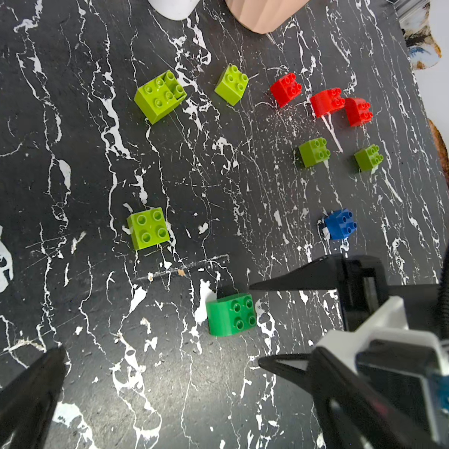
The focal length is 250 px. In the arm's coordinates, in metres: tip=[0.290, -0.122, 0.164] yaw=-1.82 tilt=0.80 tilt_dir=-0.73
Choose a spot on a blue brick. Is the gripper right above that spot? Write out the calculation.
Blue brick: pixel (339, 225)
Where the gripper would land: (116, 313)
Offset right in the image ≈ 0.295 m
Offset up in the image ≈ 0.097 m
Image right, in the arm's axes = (cos(yaw), sin(yaw)) = (cos(-1.82), sin(-1.82)) = (-0.247, -0.969)
Image up, in the arm's axes = (-sin(yaw), cos(yaw)) = (0.969, -0.247)
Move = offset right × image right + offset up × image up = 0.295 × (-0.247, -0.969) + 0.097 × (0.969, -0.247) = (0.021, -0.310) m
Goal = tip + move = (0.290, -0.122) + (0.021, -0.310) = (0.311, -0.432) m
Distance to move = √(0.021² + (-0.310)²) = 0.311 m
Lined up (within 0.02 m)? 0.311 ≥ 0.02, so no
